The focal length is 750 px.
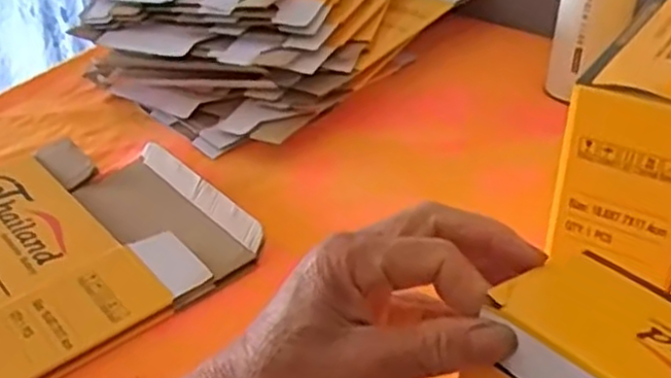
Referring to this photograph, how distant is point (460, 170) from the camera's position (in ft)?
2.238

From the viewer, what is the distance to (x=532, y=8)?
907mm

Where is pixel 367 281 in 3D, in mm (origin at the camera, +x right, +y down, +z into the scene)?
(12, 35, 285)

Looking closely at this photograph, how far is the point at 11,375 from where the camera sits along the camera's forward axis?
19.37 inches

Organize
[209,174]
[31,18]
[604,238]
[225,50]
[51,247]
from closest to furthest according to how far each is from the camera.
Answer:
[604,238] → [51,247] → [209,174] → [225,50] → [31,18]

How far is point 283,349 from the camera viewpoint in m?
0.277

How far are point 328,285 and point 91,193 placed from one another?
457 mm

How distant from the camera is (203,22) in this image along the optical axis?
2.508 feet

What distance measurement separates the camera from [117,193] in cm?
68.3

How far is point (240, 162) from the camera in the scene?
2.299 feet

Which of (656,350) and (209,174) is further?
(209,174)

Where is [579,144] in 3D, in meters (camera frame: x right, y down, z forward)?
(0.148, -0.026, 0.476)

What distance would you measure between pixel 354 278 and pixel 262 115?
0.465m

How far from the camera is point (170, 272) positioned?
588 millimetres

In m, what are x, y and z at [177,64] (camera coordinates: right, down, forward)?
(-0.163, -0.128, 0.767)

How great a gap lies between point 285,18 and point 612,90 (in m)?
0.361

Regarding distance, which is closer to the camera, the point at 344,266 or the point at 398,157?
the point at 344,266

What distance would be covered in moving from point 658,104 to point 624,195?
0.061m

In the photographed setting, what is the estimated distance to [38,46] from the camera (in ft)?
5.937

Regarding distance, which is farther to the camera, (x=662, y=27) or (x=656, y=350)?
(x=662, y=27)

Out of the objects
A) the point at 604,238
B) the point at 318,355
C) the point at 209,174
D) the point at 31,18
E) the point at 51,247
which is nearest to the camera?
the point at 318,355

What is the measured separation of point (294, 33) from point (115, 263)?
289 mm

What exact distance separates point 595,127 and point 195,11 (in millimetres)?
448
